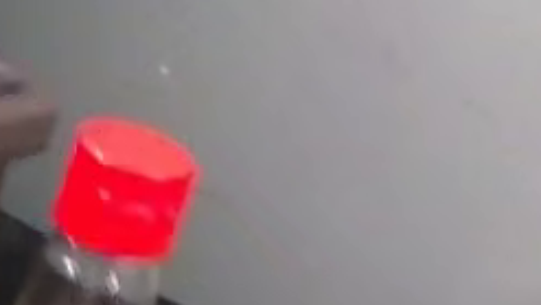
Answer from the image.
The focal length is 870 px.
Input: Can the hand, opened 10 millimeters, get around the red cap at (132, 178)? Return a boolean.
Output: False
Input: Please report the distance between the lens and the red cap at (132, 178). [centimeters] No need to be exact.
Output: Around 19 centimeters.
